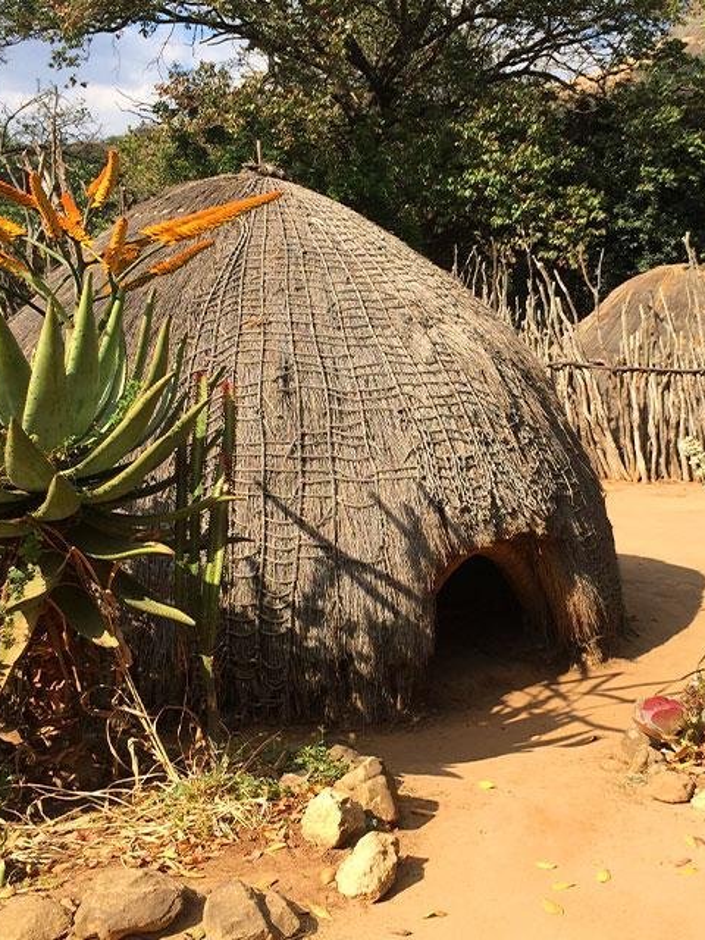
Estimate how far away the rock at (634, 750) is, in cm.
455.9
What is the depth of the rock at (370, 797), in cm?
385.2
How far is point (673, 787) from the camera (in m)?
4.262
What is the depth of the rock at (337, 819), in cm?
362.9
